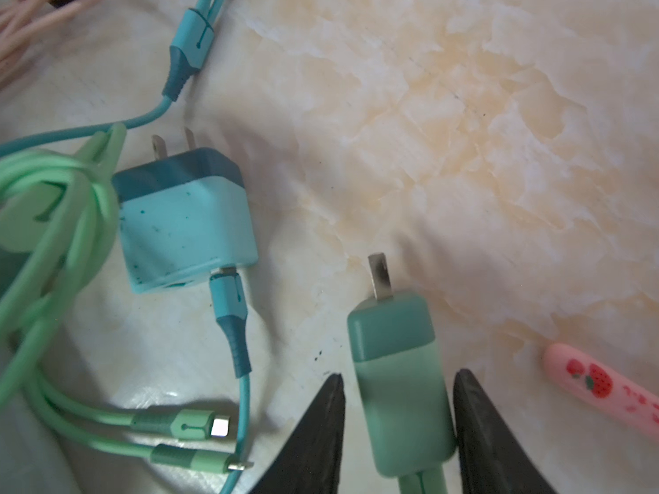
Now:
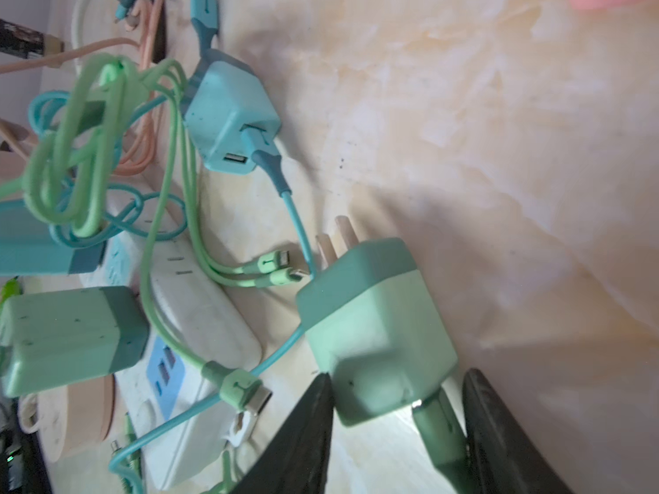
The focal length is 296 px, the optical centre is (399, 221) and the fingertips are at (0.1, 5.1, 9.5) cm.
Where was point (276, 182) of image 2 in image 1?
[238, 358]
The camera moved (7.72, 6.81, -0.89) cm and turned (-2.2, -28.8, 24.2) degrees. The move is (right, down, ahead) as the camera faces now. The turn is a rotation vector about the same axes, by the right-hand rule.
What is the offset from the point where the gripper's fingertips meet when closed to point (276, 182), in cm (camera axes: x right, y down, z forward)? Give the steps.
In image 1: (238, 358)
Lens distortion: small
Without the rotation = (238, 358) rotated by (2.2, 28.8, -24.2) degrees = (456, 353)
Parallax in x = 456 − 276 = 180 px
Pixels from centre = 456 − 399 = 57 px
Depth = (focal length × move right − pixels from centre × move ahead) ÷ parallax = (296 × 7.72 − 57 × (-0.89)) ÷ 180 = (2285.12 − (-50.73)) ÷ 180 = 2335.85 ÷ 180 = 13.0 cm
Right of the camera = (x − centre x) × depth ÷ focal length = (276 − 399) × 13.0 ÷ 296 = -5.4 cm
Down from the camera = (y − centre y) × depth ÷ focal length = (182 − 221) × 13.0 ÷ 296 = -1.7 cm
From the fingertips = (right, down, depth) − fingertips = (-5.4, -1.7, 13.0) − (0.1, 5.1, 9.5) = (-5.5, -6.8, 3.5) cm
Between the fingers? no
